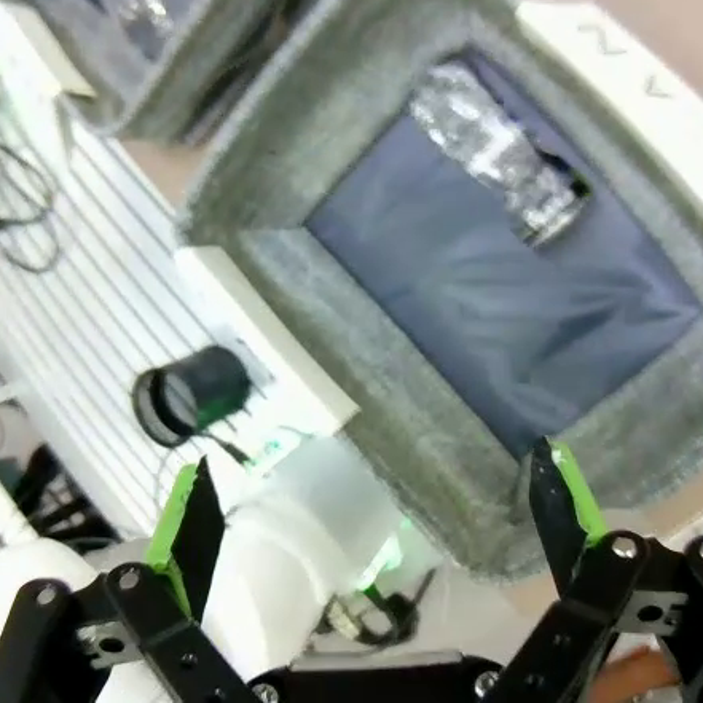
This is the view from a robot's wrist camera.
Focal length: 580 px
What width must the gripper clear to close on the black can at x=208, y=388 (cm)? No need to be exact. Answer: That'd be about 7 cm.
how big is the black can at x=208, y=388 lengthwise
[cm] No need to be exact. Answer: Maybe 12 cm.
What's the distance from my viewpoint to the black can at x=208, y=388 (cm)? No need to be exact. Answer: That's 55 cm.
